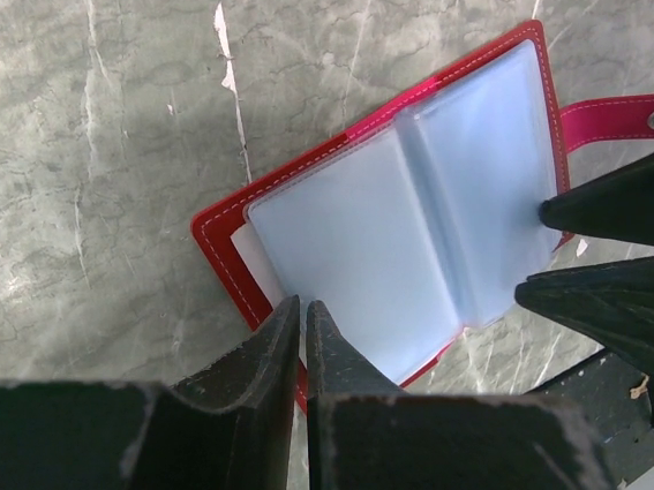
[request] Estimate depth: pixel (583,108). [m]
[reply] approximately 0.201 m
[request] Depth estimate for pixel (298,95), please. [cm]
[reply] approximately 14.3 cm
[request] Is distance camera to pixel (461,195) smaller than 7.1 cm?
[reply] no
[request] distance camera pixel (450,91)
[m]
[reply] approximately 0.164 m
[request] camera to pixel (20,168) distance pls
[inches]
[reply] approximately 4.4 in
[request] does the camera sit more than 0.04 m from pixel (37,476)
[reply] no
